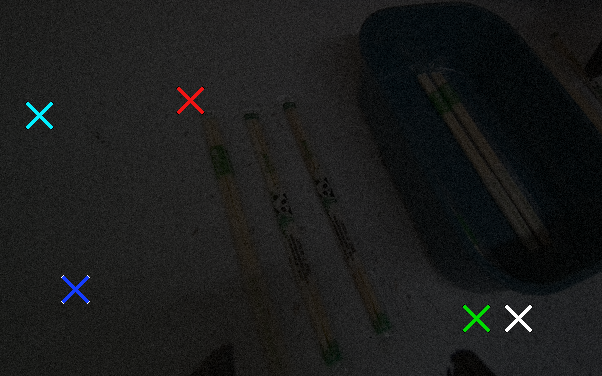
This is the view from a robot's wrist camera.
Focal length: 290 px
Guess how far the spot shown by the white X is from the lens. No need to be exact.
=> The spot shown by the white X appears at a camera distance of 20 centimetres.
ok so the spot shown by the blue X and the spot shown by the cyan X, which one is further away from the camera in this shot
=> Between the spot shown by the blue X and the spot shown by the cyan X, the one lying at greater depth is the spot shown by the cyan X.
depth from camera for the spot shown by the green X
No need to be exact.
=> In this image, the depth of the spot shown by the green X is roughly 20 centimetres.
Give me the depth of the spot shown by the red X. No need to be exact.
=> The spot shown by the red X appears at a camera distance of 28 centimetres.
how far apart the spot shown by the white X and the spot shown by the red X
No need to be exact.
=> In the real scene, the spot shown by the white X and the spot shown by the red X are separated by 33 centimetres, point to point.
